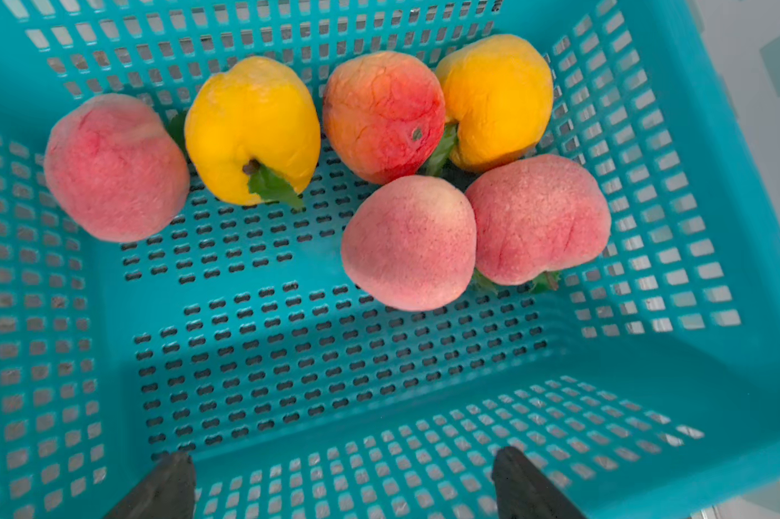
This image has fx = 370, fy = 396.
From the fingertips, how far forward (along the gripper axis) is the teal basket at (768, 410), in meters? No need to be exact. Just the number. 0.05
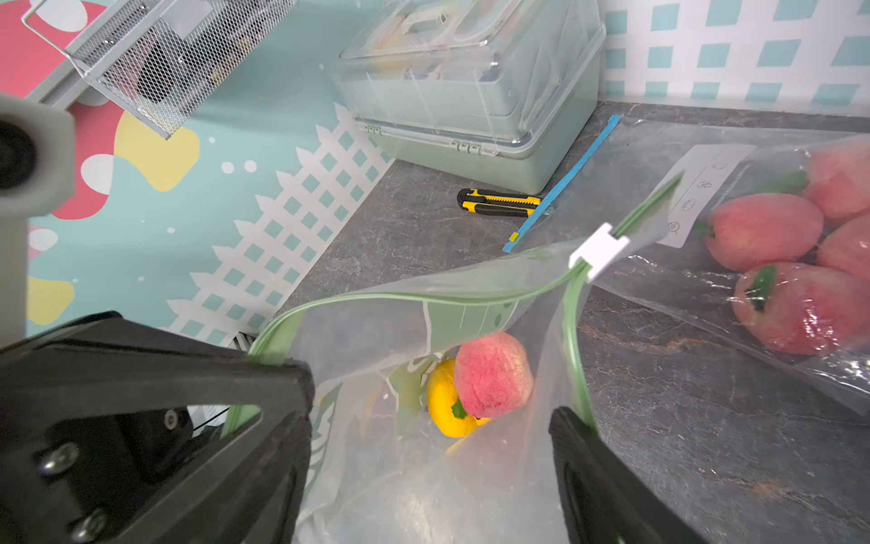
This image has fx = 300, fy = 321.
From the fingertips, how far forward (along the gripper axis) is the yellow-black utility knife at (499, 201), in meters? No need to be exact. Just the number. 0.42
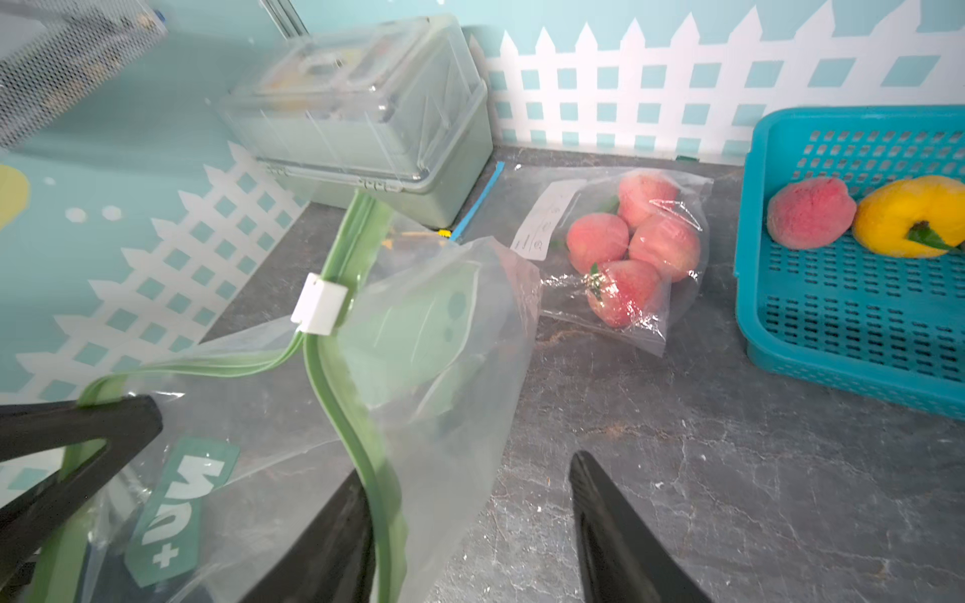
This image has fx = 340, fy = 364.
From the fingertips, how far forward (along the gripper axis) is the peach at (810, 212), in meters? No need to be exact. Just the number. 0.27
